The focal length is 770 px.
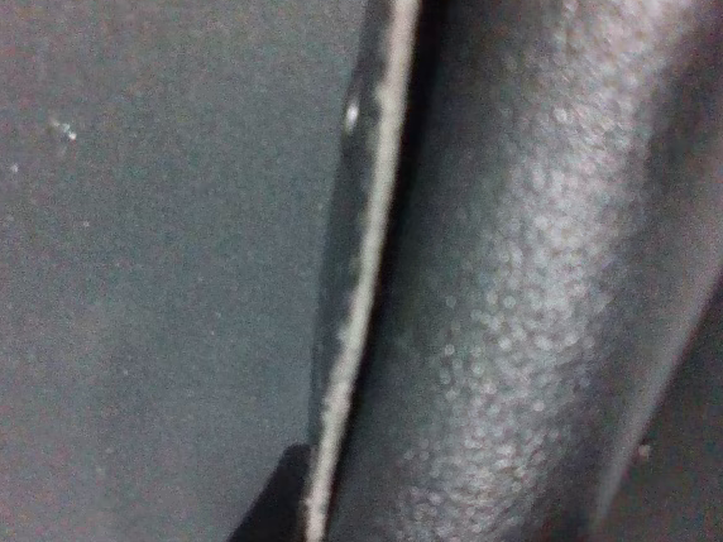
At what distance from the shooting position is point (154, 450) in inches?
6.30

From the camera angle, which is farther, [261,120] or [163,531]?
[163,531]

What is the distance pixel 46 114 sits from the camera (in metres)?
0.132

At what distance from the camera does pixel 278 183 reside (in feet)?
0.444

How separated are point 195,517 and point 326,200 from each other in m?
0.079

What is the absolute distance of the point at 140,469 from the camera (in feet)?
0.532

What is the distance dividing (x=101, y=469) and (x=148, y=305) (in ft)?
0.136

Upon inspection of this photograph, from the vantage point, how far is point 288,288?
144 mm

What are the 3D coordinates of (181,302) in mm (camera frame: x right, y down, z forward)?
(-34, 6, 146)

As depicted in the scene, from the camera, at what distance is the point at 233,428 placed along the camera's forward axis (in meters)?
0.157

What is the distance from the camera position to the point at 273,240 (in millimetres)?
140

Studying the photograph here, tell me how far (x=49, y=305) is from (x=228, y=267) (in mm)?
35

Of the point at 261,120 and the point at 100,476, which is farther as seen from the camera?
the point at 100,476

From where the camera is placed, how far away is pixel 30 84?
13.0 cm

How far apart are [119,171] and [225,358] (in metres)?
0.041

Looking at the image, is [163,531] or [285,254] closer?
[285,254]

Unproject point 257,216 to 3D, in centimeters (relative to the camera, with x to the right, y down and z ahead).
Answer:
(-1.9, -1.0, 13.8)

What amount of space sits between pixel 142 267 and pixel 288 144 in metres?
0.037

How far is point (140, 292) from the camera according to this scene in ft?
0.476

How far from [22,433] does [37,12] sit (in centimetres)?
8.4

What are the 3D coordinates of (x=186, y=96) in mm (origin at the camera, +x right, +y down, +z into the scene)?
(-29, -29, 130)
